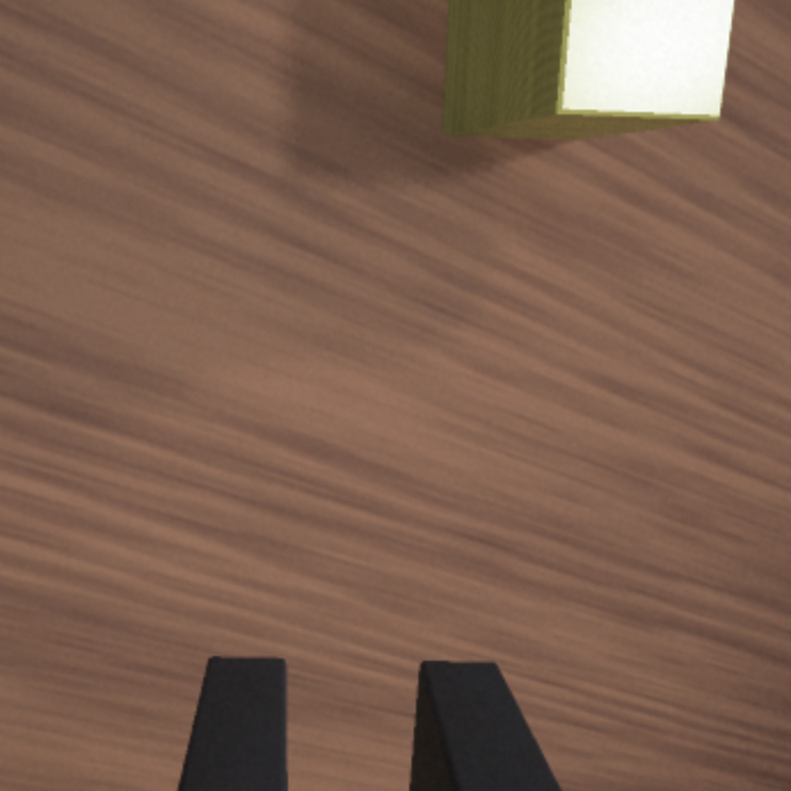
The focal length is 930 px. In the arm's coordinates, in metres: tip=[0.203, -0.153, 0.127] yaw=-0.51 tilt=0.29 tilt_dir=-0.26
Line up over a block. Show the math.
Block: at (586, 37)
Going straight down, the gripper lands at: (143, 434)
Gap right in the image: about 0.098 m
Gap up in the image: about 0.106 m
Image right, in the arm's axes = (cos(yaw), sin(yaw)) = (cos(-0.51), sin(-0.51)) = (0.873, -0.488)
Image up, in the arm's axes = (-sin(yaw), cos(yaw)) = (0.488, 0.873)
Move = gap right * image right + gap up * image up = 0.098 * (0.873, -0.488) + 0.106 * (0.488, 0.873) = (0.137, 0.045) m
Target = tip + move = (0.203, -0.153) + (0.137, 0.045) = (0.340, -0.108) m
Distance to move = sqrt(0.137^2 + 0.045^2) = 0.144 m
Lined up to begin with (within 0.02 m)? 0.144 >= 0.02, so no
